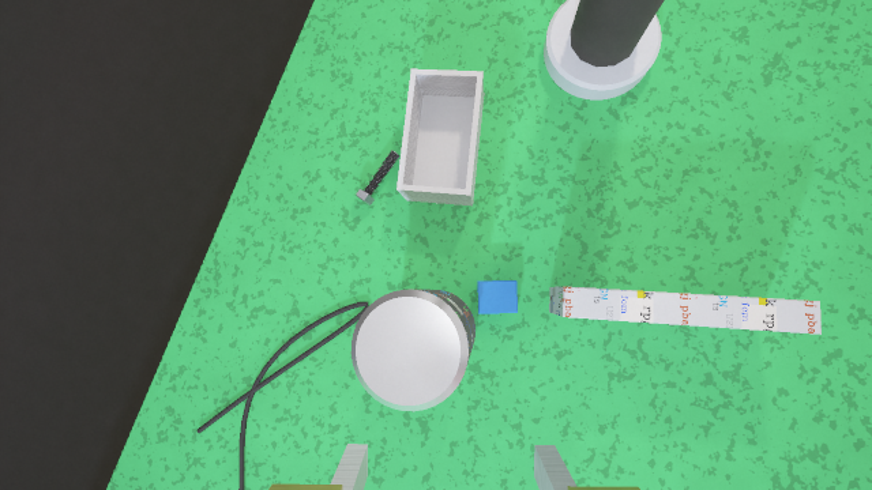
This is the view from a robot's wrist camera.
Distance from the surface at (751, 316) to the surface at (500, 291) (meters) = 0.160
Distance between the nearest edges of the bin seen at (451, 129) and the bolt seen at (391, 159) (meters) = 0.009
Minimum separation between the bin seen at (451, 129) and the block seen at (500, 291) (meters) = 0.064
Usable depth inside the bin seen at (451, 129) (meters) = 0.035
